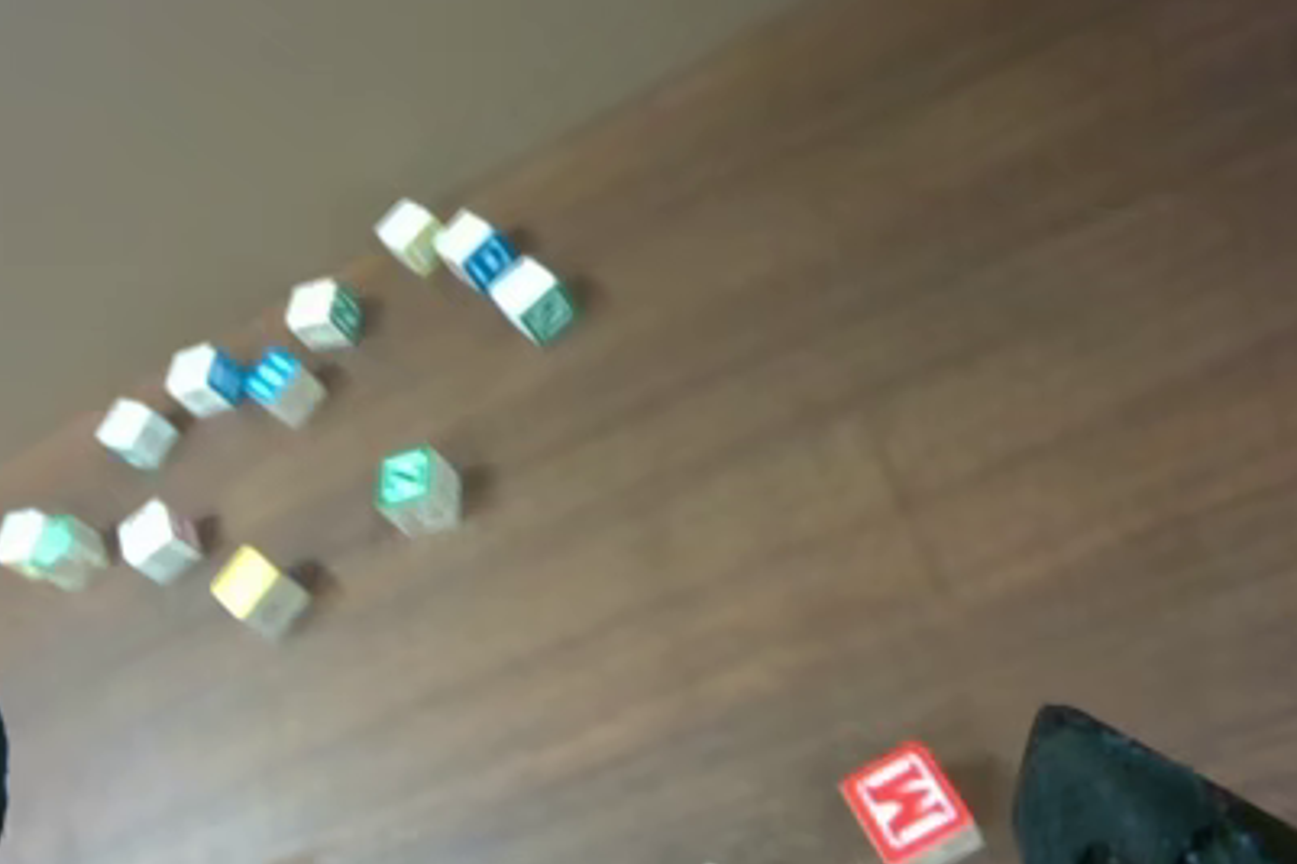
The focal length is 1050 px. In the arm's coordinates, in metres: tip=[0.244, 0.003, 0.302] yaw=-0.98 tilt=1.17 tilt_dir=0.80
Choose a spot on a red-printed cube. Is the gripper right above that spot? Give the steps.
Red-printed cube: at (913, 810)
Spot straight below the gripper: below the image
Gap right in the image ≈ 0.002 m
Gap up in the image ≈ 0.072 m
Image right, in the arm's axes = (cos(yaw), sin(yaw)) = (cos(-0.98), sin(-0.98)) = (0.557, -0.830)
Image up, in the arm's axes = (-sin(yaw), cos(yaw)) = (0.830, 0.557)
Move = gap right × image right + gap up × image up = 0.002 × (0.557, -0.830) + 0.072 × (0.830, 0.557) = (0.061, 0.038) m
New position = tip + move = (0.244, 0.003) + (0.061, 0.038) = (0.305, 0.041) m
Distance to move = √(0.061² + 0.038²) = 0.072 m
Lined up (within 0.02 m)? 0.072 ≥ 0.02, so no
